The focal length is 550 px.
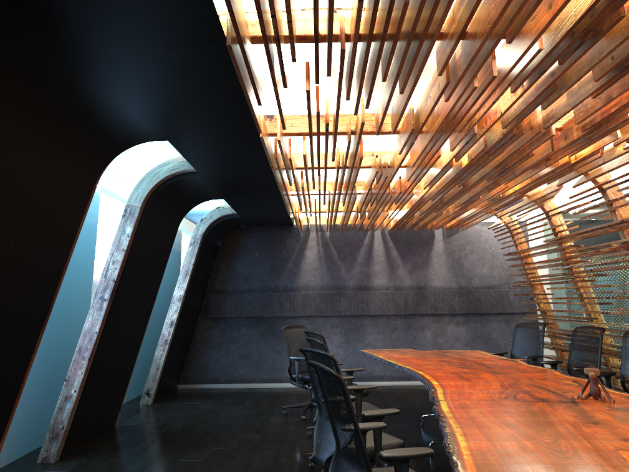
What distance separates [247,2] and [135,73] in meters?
0.90

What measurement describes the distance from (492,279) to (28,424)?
8271mm

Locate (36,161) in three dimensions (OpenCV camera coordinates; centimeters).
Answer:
(-203, -54, 395)

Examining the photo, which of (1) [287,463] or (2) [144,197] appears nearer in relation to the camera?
(1) [287,463]

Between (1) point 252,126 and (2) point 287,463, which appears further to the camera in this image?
(2) point 287,463

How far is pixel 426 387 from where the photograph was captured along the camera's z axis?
5.23m

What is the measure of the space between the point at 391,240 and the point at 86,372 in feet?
21.7

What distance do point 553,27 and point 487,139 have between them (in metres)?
2.19

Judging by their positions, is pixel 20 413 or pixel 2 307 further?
pixel 20 413

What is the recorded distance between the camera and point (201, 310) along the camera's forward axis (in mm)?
11124

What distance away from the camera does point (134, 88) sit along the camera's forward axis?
12.3 ft

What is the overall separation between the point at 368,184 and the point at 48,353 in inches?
171

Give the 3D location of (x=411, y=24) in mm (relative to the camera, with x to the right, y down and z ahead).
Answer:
(496, -1076, 2678)

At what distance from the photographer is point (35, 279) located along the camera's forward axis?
4.47m

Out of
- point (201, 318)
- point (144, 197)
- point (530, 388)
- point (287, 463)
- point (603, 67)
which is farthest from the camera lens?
point (201, 318)

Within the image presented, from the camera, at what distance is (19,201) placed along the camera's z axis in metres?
3.90

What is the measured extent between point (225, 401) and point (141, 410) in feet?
4.38

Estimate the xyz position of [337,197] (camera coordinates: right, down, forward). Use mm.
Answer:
(330, -553, 7829)

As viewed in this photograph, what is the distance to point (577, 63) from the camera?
3354 millimetres

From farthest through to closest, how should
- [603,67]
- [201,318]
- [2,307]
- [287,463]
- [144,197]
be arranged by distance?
[201,318] > [144,197] > [287,463] > [2,307] > [603,67]

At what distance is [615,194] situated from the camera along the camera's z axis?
6.29 meters

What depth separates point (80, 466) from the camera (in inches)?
233

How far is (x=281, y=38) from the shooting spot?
2.90 meters
